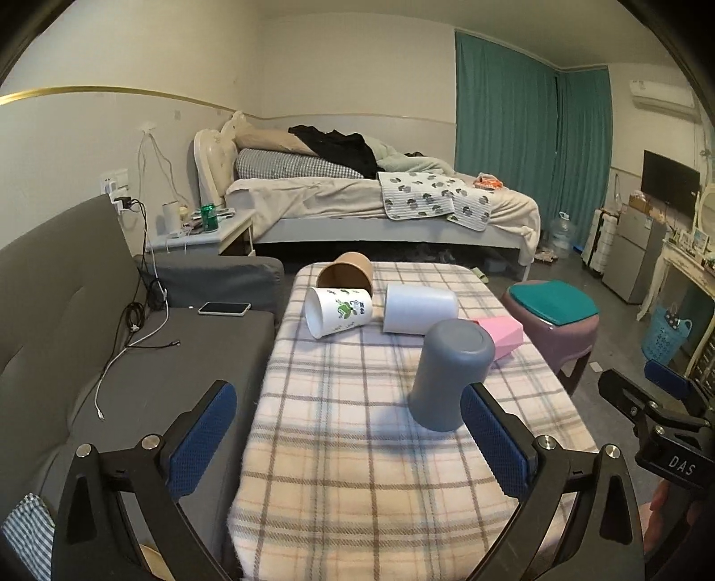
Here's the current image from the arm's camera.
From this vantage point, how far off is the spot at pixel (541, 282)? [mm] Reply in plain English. The depth of the spot at pixel (541, 282) is 655 millimetres.
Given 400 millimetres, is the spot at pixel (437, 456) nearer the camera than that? yes
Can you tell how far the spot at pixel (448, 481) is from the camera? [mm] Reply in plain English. Judging by eye, the spot at pixel (448, 481) is 204 millimetres from the camera.
